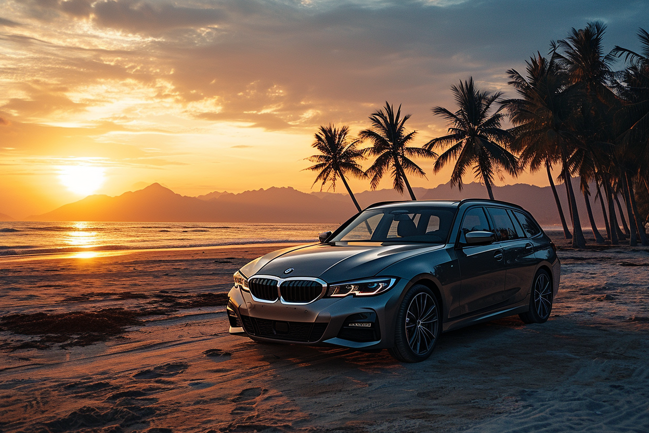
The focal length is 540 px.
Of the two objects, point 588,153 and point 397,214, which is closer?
point 397,214

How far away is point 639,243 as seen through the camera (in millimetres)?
32404

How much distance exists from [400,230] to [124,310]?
4841mm

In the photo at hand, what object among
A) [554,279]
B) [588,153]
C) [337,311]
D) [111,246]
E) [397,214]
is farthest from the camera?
[111,246]

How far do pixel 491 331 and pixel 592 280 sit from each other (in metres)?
6.73

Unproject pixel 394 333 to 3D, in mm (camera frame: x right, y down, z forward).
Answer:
(653, 1086, 4981)

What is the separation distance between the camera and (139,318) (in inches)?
315

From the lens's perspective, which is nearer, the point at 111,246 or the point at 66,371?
the point at 66,371

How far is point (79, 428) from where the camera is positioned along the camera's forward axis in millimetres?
3589

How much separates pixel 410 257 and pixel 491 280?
1540 mm

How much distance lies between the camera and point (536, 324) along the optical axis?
7.26 meters

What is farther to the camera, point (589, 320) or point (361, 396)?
point (589, 320)

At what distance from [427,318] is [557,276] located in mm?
3541

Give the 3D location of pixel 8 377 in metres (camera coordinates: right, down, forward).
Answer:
(-2.85, 1.45, 4.83)

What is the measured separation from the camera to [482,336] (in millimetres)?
6499

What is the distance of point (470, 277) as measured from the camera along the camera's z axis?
5934 millimetres

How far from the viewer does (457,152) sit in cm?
3472

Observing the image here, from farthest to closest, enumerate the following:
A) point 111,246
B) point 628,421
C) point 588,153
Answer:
point 111,246 → point 588,153 → point 628,421

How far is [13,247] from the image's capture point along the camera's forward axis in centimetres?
3447

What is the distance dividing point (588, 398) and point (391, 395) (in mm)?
1492

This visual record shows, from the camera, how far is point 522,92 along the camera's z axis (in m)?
33.1

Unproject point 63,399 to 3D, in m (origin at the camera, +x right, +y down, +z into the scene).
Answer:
(-2.04, 1.43, 4.18)

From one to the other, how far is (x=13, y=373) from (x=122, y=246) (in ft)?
109
